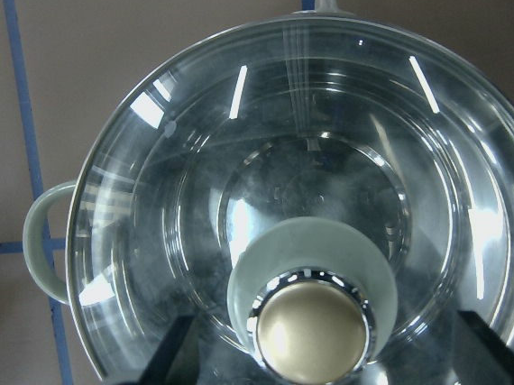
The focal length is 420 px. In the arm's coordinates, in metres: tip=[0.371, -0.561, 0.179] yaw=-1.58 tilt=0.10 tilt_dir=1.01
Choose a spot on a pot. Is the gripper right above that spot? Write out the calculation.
Pot: pixel (195, 217)
Where the gripper would land: (322, 322)
Gap right in the image ≈ -0.083 m
Gap up in the image ≈ 0.023 m
Image right, in the arm's axes = (cos(yaw), sin(yaw)) = (cos(-1.58), sin(-1.58)) = (-0.009, -1.000)
Image up, in the arm's axes = (-sin(yaw), cos(yaw)) = (1.000, -0.009)
Move = gap right × image right + gap up × image up = -0.083 × (-0.009, -1.000) + 0.023 × (1.000, -0.009) = (0.024, 0.083) m
New position = tip + move = (0.371, -0.561) + (0.024, 0.083) = (0.395, -0.478) m
Length of the move = √(0.024² + 0.083²) = 0.086 m
Lined up (within 0.02 m)? 0.086 ≥ 0.02, so no
